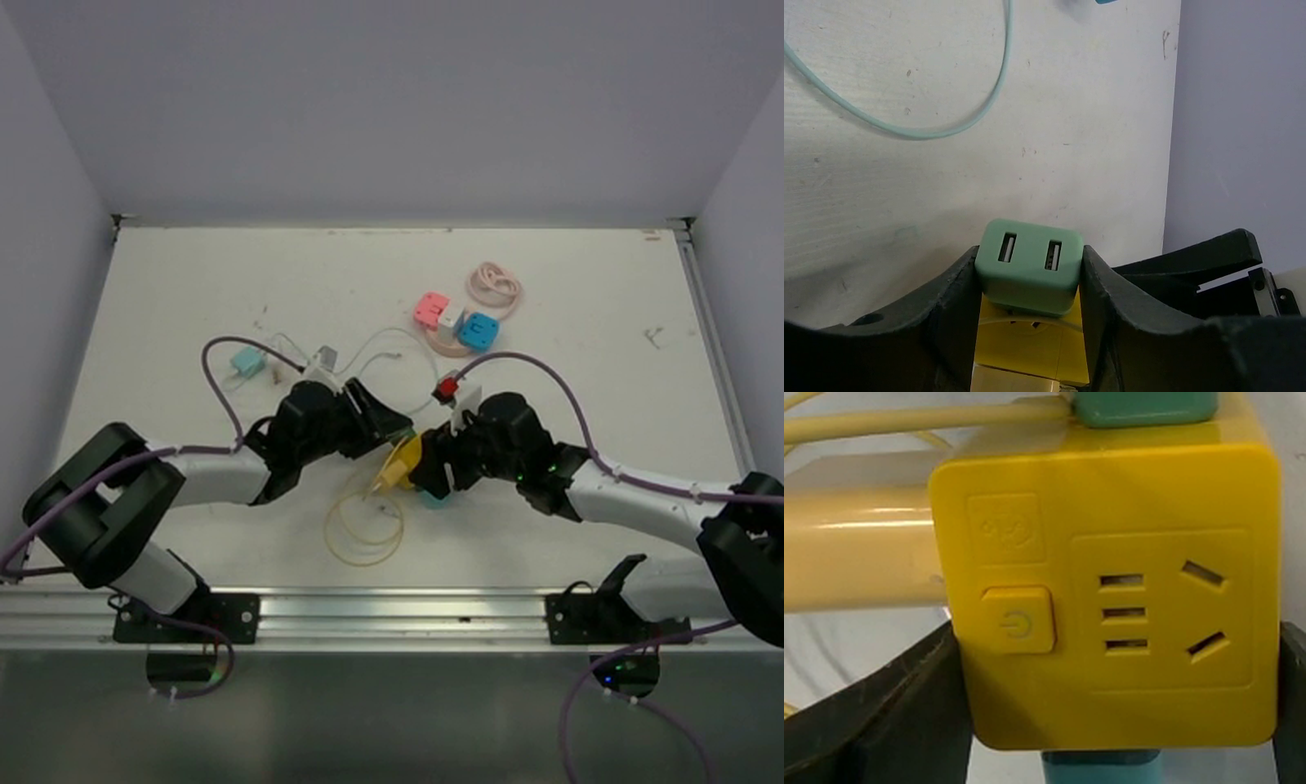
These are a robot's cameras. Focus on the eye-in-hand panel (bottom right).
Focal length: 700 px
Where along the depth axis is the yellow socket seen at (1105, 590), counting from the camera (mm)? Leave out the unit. 119
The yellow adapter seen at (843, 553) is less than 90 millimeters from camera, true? No.
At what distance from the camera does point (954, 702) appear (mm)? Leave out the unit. 128
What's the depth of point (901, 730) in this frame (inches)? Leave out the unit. 4.0
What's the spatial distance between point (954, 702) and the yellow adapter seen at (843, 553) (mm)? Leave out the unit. 37
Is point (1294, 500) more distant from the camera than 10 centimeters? Yes.
